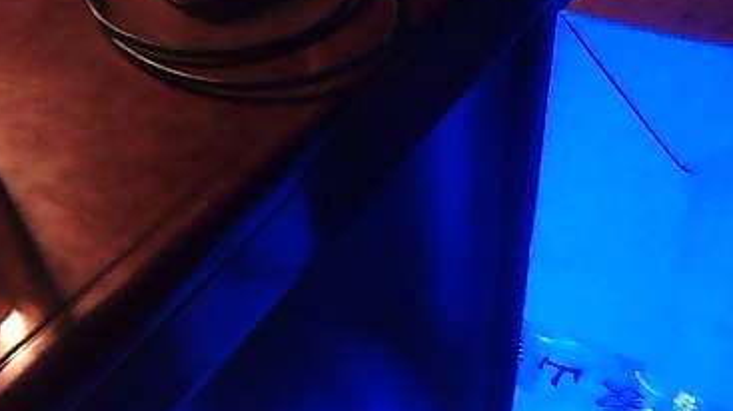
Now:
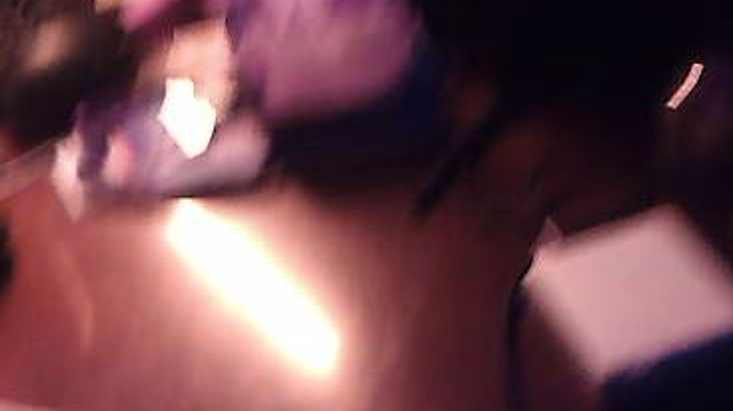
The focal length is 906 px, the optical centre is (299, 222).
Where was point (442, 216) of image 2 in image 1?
out of view
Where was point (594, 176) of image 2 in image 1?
out of view
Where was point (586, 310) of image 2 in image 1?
out of view
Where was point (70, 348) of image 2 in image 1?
out of view
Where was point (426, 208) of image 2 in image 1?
out of view
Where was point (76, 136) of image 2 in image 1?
out of view
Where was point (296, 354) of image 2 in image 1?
out of view
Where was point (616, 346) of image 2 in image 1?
out of view
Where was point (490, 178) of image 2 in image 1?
out of view
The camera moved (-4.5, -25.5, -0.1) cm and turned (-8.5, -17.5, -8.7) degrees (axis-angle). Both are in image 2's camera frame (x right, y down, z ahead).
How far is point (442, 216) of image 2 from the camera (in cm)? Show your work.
Match in image 1: out of view, so can't triangulate
Depth ≈ 53.5 cm
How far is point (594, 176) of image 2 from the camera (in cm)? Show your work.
Match in image 1: out of view, so can't triangulate
Depth ≈ 53.7 cm
